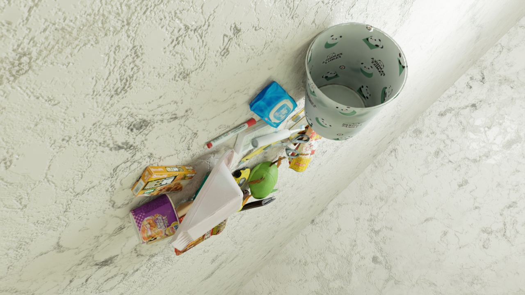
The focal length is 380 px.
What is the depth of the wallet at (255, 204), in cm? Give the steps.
Opposite edges: (242, 207), (275, 199)
Real size parallel to the image plane: about 12.2 cm
Size in pixels = sqrt((275 - 242)^2 + (207 - 199)^2) = 34 px
Depth = focal length * real size / size in pixels = 380 * 12.2 / 34 = 136.4 cm
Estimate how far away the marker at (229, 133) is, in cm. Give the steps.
Opposite edges: (206, 147), (255, 119)
Real size parallel to the image plane: about 14.1 cm
Size in pixels = sqrt((255 - 206)^2 + (147 - 119)^2) = 56 px
Depth = focal length * real size / size in pixels = 380 * 14.1 / 56 = 95.7 cm
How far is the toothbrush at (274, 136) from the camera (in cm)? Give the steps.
Opposite edges: (251, 144), (304, 128)
Real size parallel to the image plane: about 16.0 cm
Size in pixels = sqrt((304 - 251)^2 + (144 - 128)^2) = 55 px
Depth = focal length * real size / size in pixels = 380 * 16.0 / 55 = 110.5 cm
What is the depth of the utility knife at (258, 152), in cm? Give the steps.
Opposite edges: (238, 165), (279, 141)
Real size parallel to the image plane: about 14.4 cm
Size in pixels = sqrt((279 - 238)^2 + (165 - 141)^2) = 48 px
Depth = focal length * real size / size in pixels = 380 * 14.4 / 48 = 114.0 cm
